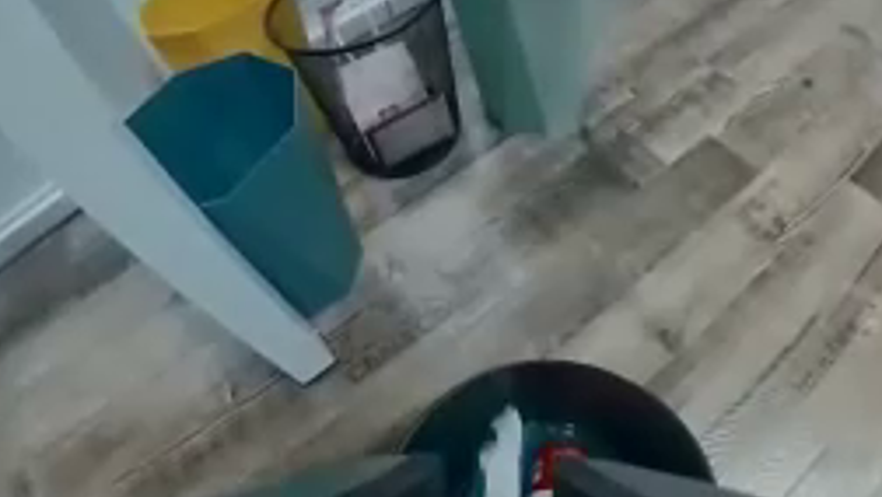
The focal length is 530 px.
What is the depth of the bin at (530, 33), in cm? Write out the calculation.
Real size ≈ 18.1 cm
Edges: (454, 10), (601, 22)
Size in pixels = sqrt((601 - 454)^2 + (22 - 10)^2) = 147 px
Distance from the camera = focal length * real size / size in pixels = 530 * 18.1 / 147 = 65.3 cm
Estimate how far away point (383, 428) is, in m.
0.560
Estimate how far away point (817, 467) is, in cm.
48.5
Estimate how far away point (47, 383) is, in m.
0.615
